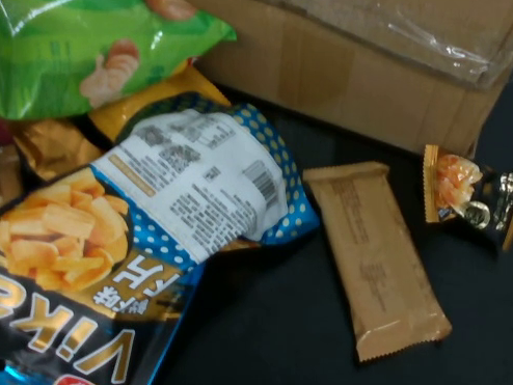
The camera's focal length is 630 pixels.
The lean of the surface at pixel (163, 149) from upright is 83 degrees.
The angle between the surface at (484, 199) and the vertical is 45 degrees.
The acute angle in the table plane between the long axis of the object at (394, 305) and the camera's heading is 16 degrees.
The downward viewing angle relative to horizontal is 54 degrees.
